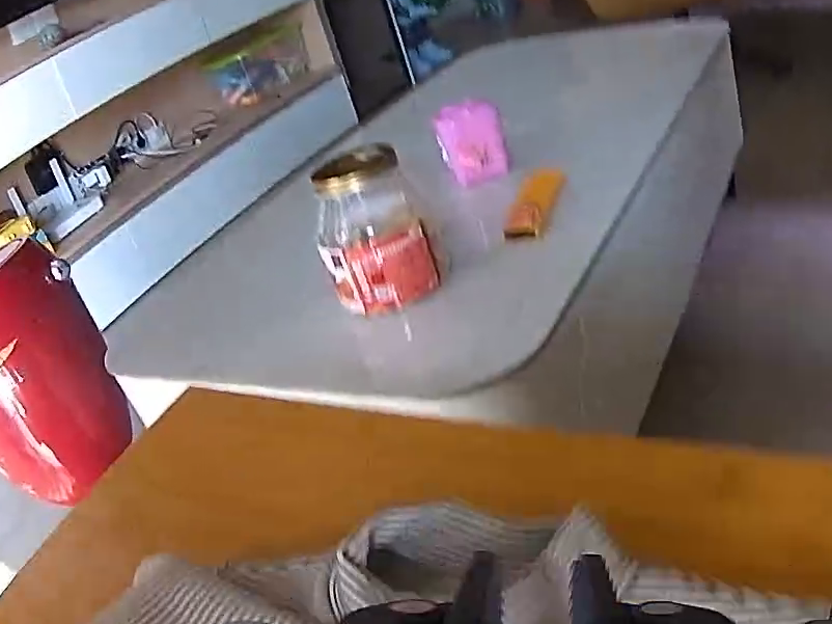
the red label major axis length: 10 centimetres
farther target (the red label, the pink box): the pink box
dist the pink box at column 468, row 128 to the red label at column 376, row 273: 29 centimetres
estimated width of the red label: 7 centimetres
the pink box physical width: 8 centimetres
